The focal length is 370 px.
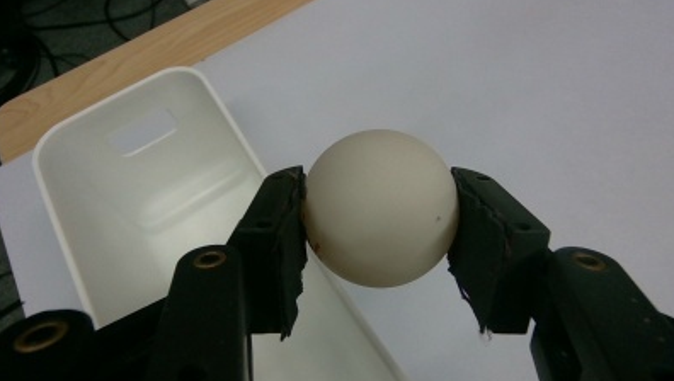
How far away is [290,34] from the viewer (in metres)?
0.34

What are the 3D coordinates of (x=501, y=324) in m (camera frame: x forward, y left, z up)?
(0.067, -0.030, -0.024)

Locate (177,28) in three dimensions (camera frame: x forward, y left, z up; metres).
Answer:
(0.388, 0.168, 0.172)

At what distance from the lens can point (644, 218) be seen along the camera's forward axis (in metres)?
0.25

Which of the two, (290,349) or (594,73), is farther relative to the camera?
(594,73)

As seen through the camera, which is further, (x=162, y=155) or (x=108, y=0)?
(x=108, y=0)

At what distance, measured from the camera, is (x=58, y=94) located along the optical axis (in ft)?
1.19

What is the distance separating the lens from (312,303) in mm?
239

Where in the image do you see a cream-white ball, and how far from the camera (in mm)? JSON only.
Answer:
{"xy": [382, 208], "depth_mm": 73}

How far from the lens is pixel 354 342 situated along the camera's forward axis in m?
0.23

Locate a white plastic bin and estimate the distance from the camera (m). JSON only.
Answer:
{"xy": [142, 204], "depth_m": 0.265}

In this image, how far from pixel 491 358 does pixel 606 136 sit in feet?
0.62

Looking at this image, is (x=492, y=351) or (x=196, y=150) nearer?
(x=492, y=351)

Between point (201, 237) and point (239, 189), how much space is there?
0.04 m

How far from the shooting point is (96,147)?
21.7 cm

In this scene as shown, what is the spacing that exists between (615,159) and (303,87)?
24.6 cm

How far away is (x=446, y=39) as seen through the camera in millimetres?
325

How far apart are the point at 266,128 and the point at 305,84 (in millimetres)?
53

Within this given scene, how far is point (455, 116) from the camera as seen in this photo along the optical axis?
29.1 cm
